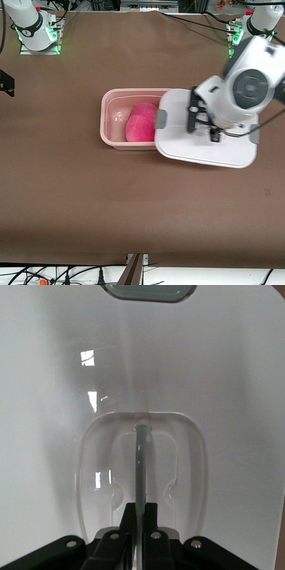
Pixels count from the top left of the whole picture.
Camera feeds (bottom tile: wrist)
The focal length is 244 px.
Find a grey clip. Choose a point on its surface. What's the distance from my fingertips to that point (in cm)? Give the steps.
Where the fingertips would meet: at (140, 517), depth ≈ 16.4 cm
Grey clip: at (145, 285), depth ≈ 18.8 cm
Ahead = object depth − fingertip depth = 18.8 − 16.4 = 2.4 cm
Right of the fingertips ≈ 0.2 cm
Down from the fingertips ≈ -17.2 cm
Total distance = √(ahead² + right² + down²) = √(2.4² + 0.2² + (-17.2)²) = 17.4 cm
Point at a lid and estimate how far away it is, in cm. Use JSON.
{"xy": [29, 398], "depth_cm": 19.3}
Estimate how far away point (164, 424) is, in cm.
21.3
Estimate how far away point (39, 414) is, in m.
0.197
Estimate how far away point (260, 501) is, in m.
0.237
